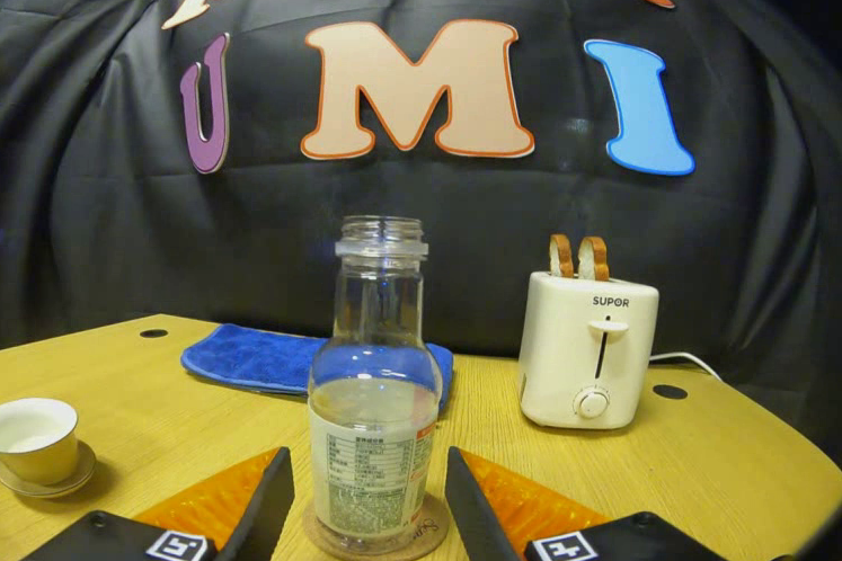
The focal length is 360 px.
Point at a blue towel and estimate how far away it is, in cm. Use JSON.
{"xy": [245, 357], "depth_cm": 46.3}
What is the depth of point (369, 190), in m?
0.574
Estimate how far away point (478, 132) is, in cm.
50.1
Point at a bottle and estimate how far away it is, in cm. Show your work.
Position in the image: (374, 377)
Edges: (309, 374), (441, 394)
Size in the image = √((441 − 309)² + (394 − 374)²) = 134 px
True size ≈ 5.7 cm
Depth = focal length × true size ÷ size in the image = 360 × 5.7 ÷ 134 = 15.3 cm
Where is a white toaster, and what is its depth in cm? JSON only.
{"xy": [590, 318], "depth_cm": 29.3}
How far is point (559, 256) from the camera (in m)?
0.377
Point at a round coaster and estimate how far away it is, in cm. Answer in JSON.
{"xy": [430, 530], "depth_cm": 18.5}
